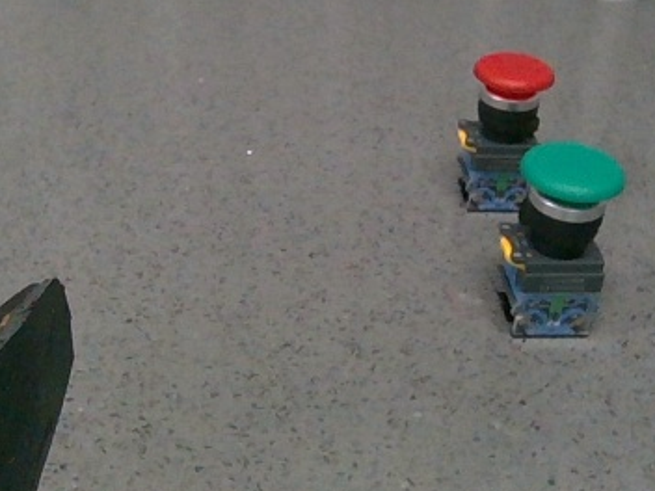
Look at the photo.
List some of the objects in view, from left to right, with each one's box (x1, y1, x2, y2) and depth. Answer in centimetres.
1. red push button: [473, 52, 555, 100], 35.3 cm
2. green push button: [521, 141, 625, 206], 27.7 cm

